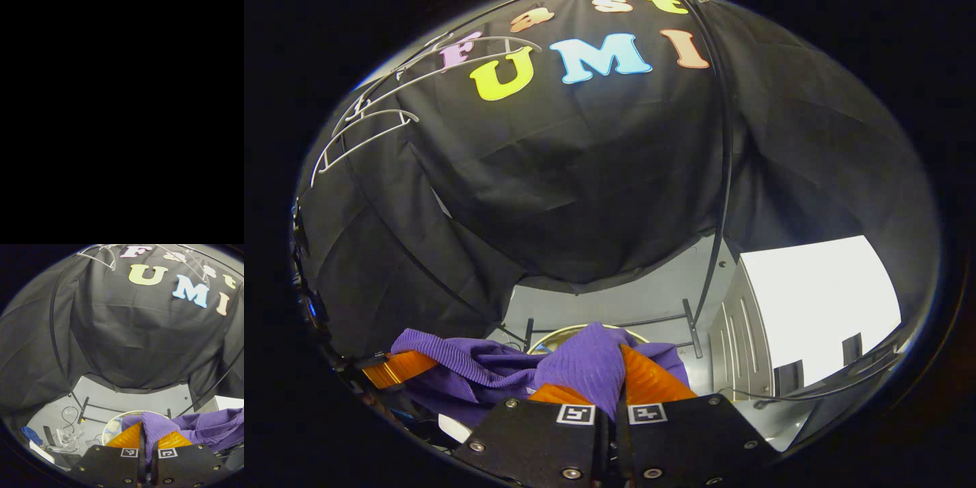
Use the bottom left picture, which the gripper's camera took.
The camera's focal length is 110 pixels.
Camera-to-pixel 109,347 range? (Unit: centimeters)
96.9 centimetres
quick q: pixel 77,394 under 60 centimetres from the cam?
no
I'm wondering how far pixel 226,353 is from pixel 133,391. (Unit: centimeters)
117.4 centimetres
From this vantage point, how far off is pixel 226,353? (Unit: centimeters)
75.6 centimetres
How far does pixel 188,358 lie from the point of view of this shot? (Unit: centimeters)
93.7 centimetres
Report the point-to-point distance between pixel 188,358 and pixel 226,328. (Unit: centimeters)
62.5 centimetres
